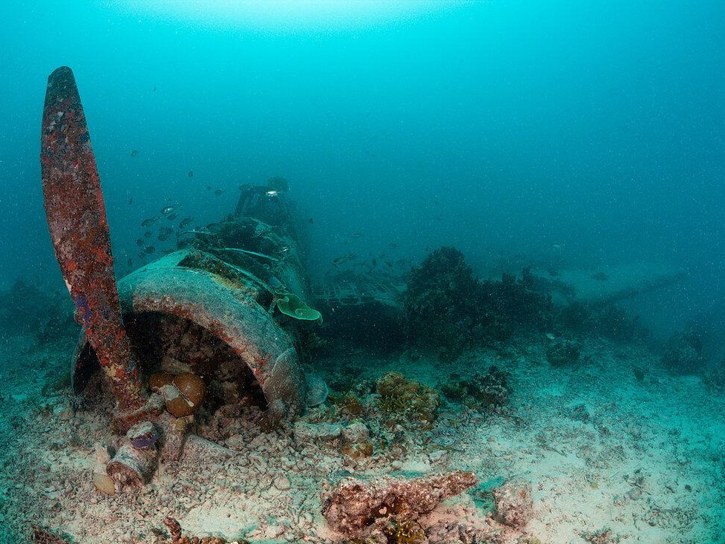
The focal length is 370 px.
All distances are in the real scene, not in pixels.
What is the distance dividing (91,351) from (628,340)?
1351 cm

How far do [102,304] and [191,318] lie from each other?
34.0 inches

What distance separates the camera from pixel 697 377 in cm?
917

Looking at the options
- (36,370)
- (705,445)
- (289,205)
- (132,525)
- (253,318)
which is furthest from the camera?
(289,205)

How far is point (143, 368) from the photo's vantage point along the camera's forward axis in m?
4.67

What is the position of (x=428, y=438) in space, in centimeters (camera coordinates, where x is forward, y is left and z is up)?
(475, -84, -215)

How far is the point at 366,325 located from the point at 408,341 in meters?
1.18

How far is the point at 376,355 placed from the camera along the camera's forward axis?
27.8 ft

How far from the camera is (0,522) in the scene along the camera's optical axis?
3.08 metres

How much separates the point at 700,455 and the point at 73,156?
8173 millimetres

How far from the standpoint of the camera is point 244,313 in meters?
4.28

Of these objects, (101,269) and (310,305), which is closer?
(101,269)

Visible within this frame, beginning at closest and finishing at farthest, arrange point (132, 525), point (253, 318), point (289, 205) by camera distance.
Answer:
point (132, 525), point (253, 318), point (289, 205)

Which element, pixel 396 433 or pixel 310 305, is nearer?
pixel 396 433

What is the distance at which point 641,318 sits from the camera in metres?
18.8

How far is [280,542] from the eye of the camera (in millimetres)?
3097

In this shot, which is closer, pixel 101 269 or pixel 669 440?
pixel 101 269

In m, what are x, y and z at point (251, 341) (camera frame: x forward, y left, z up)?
(4.18, 1.28, -0.81)

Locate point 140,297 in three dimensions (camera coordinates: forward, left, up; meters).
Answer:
(4.18, 2.60, -0.30)

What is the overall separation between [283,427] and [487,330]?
5.71 m

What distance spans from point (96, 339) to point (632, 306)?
24.1 m

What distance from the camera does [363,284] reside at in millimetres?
13446

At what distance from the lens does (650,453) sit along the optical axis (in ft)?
16.3
